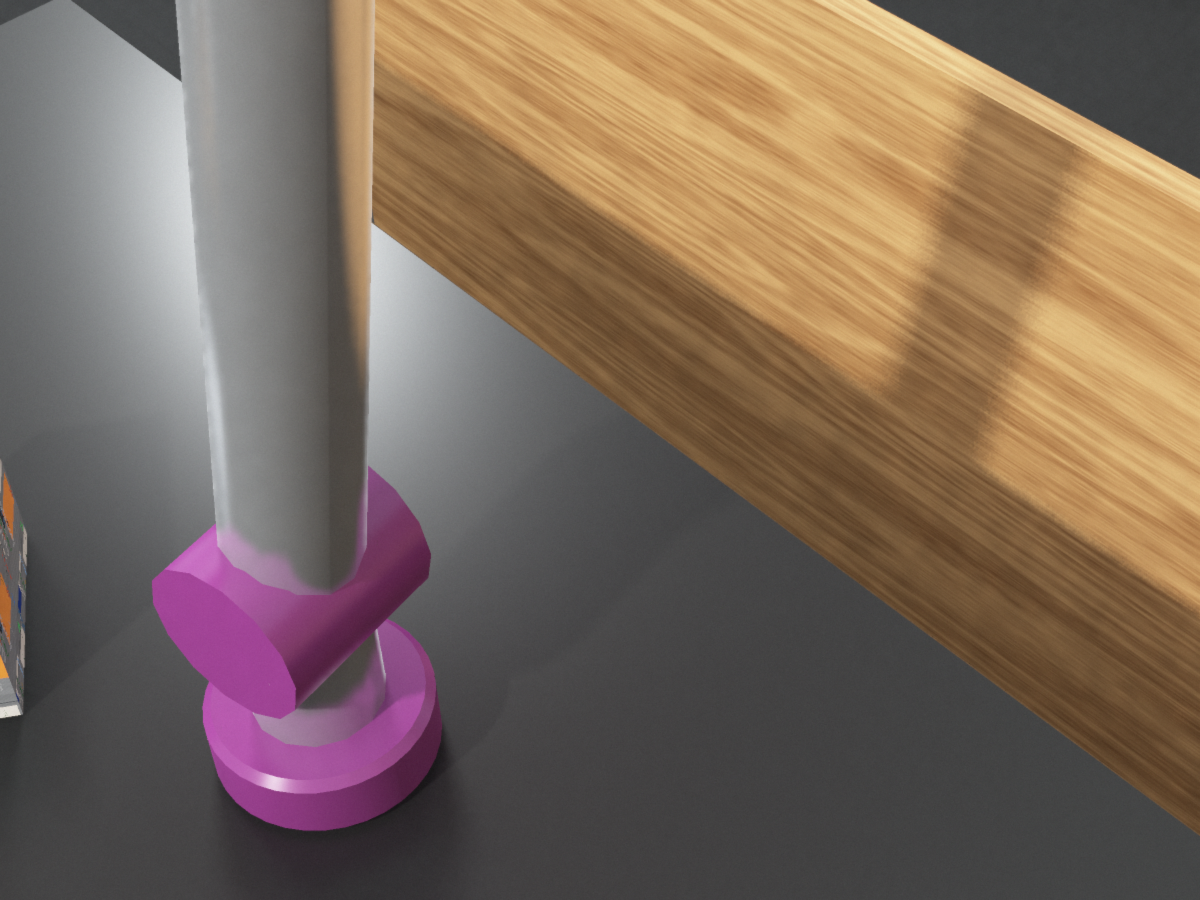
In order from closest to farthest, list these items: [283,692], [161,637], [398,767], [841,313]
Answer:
[283,692], [398,767], [161,637], [841,313]

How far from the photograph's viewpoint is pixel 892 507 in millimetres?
1340

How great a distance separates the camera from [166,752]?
944 millimetres

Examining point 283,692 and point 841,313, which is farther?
point 841,313

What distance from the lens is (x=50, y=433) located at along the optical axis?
1.088m

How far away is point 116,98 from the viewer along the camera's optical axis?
1288 millimetres

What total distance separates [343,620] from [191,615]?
0.200 feet

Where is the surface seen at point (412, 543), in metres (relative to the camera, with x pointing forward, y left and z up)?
(0.862, 0.076, -0.038)

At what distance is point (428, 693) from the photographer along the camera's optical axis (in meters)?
0.918

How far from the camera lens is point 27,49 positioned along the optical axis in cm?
132.8

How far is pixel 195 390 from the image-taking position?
110.6 centimetres

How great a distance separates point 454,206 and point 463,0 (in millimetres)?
201

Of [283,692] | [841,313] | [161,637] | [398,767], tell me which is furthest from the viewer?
[841,313]

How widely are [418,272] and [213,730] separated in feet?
1.119

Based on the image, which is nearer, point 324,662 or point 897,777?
point 324,662

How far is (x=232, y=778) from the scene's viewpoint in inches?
35.56

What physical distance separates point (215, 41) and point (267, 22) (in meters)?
0.020

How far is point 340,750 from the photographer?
897 mm

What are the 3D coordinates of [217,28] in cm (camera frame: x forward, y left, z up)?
(61.0, 10.9, 12.0)

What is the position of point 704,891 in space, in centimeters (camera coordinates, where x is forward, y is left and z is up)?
(88.2, -4.3, -18.2)

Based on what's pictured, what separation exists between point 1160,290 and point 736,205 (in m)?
0.320

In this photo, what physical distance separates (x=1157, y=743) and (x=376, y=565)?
59.5cm
